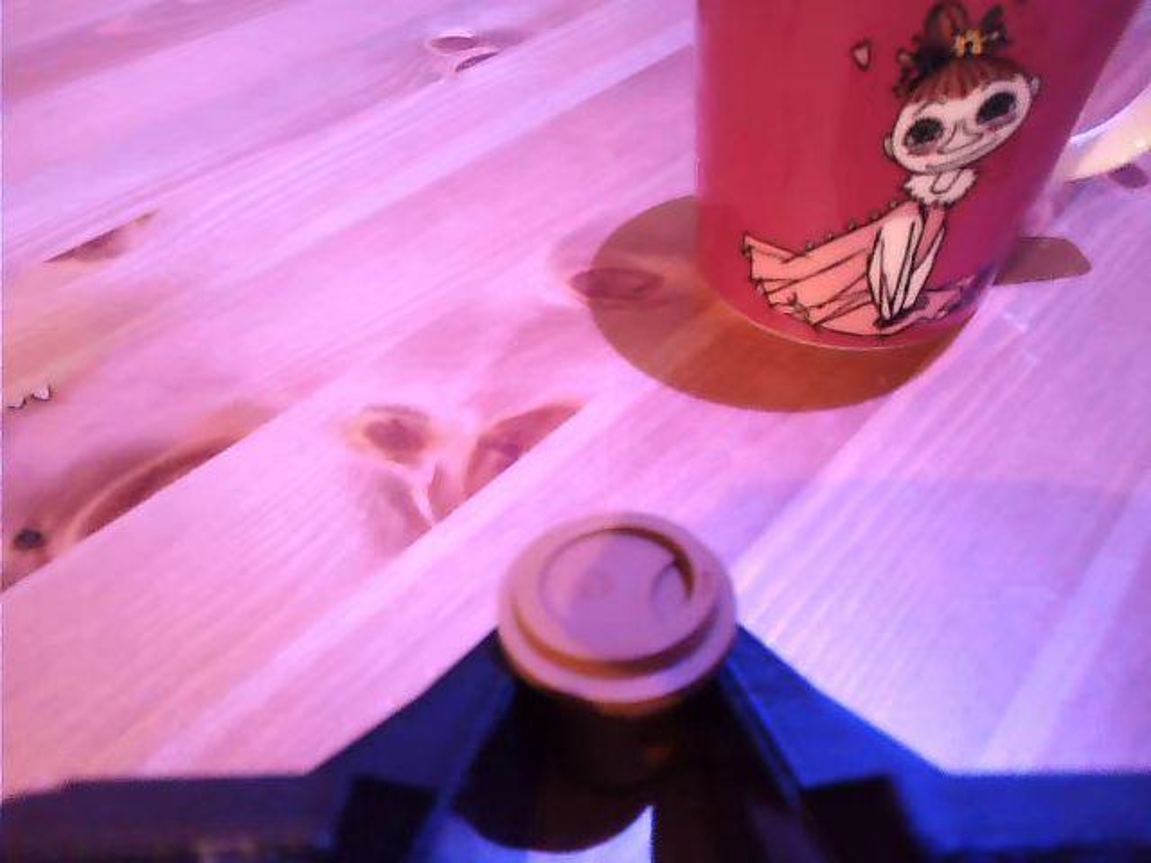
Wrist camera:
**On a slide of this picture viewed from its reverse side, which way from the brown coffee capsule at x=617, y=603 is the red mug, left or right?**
Left

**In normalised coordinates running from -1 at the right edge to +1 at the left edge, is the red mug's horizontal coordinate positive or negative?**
Negative

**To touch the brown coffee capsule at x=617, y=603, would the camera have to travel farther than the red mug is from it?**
No

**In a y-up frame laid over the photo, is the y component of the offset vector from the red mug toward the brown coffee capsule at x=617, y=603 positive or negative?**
Negative

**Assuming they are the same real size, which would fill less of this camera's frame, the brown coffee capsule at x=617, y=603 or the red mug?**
The red mug

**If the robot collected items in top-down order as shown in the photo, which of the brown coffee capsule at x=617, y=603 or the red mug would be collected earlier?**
The red mug

